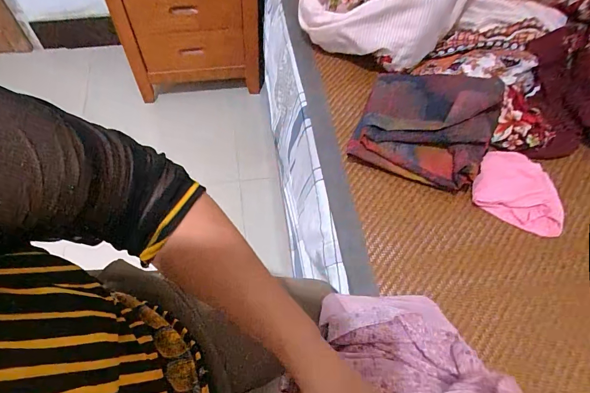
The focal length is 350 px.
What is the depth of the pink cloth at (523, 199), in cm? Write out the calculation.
Opposite edges: (474, 179), (564, 221)
Physical span ~ 17.3 cm
Apparent span = sqrt((564 - 474)**2 + (221 - 179)**2) = 99 px
Depth = focal length * physical span / apparent span = 350 * 17.3 / 99 = 61.2 cm
